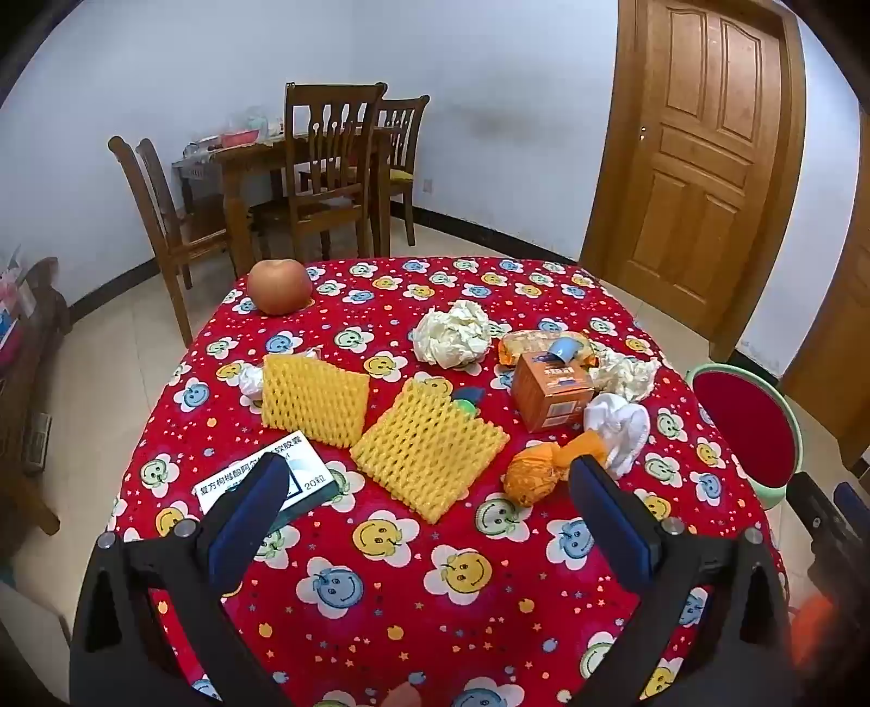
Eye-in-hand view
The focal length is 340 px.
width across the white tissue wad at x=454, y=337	0.068 metres
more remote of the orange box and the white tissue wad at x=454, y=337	The white tissue wad
